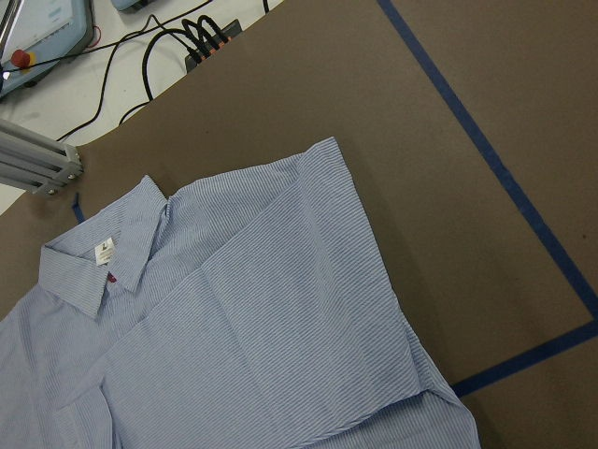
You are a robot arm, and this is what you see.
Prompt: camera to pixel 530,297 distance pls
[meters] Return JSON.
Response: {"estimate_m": 0.316}

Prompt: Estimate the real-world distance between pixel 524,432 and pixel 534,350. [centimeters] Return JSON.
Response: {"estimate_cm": 5.7}

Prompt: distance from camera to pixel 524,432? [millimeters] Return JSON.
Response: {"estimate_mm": 301}

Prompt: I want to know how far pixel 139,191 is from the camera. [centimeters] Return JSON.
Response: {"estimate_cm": 46.1}

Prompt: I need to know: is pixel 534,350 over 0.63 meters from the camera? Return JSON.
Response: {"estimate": false}

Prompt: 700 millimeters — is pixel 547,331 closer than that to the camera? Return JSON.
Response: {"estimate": true}

